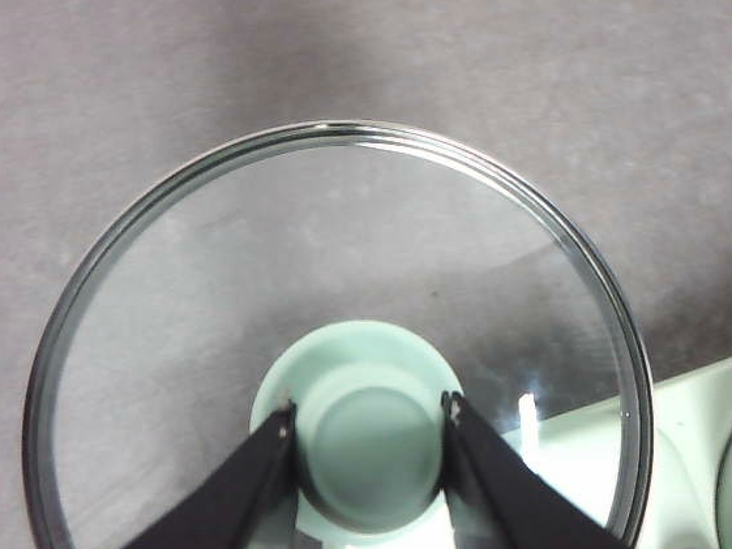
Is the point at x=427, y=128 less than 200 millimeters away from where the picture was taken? no
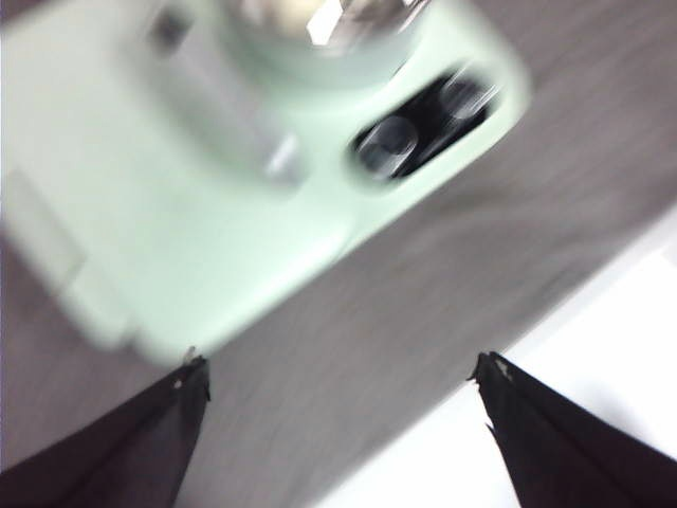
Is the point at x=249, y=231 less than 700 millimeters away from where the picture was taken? yes
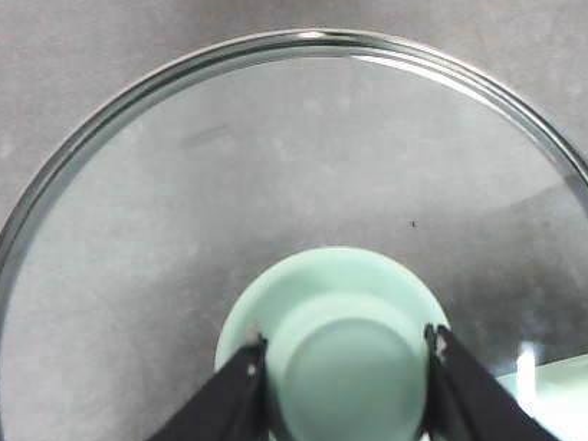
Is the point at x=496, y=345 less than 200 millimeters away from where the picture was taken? no
